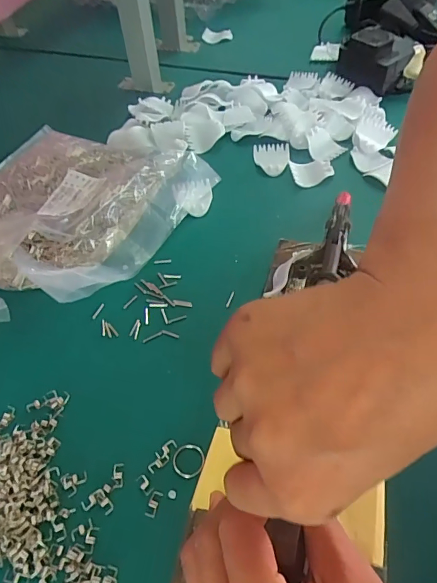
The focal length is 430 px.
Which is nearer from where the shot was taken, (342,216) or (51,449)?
(51,449)

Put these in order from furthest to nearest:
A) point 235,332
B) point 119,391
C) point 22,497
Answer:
point 119,391 → point 22,497 → point 235,332

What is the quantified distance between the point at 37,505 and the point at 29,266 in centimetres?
18.3

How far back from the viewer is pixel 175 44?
2.194 feet

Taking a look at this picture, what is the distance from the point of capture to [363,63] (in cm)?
52.5

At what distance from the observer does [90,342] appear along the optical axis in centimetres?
34.3

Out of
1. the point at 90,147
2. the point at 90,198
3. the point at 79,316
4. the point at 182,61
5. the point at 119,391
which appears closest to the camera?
the point at 119,391

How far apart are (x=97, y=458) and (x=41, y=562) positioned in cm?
6.3

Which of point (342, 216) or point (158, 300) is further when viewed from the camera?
point (158, 300)

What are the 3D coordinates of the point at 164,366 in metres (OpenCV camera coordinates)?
(-0.041, 0.057, 0.327)

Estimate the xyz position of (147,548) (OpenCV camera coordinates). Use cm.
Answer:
(-4.1, 14.9, 25.0)

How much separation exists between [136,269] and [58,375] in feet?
0.373

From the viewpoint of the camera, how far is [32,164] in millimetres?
474

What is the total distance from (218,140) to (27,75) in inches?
16.37

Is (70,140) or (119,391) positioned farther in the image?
(70,140)

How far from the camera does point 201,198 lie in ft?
1.415

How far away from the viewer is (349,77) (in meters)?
0.553

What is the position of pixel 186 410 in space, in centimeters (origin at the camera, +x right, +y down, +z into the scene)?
(-2.3, 8.4, 30.2)

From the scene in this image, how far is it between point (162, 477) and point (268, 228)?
242mm

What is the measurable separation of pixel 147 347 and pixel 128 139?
0.274 metres

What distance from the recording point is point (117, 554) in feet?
0.818

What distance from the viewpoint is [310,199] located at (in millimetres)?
434

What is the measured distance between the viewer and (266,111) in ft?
1.728
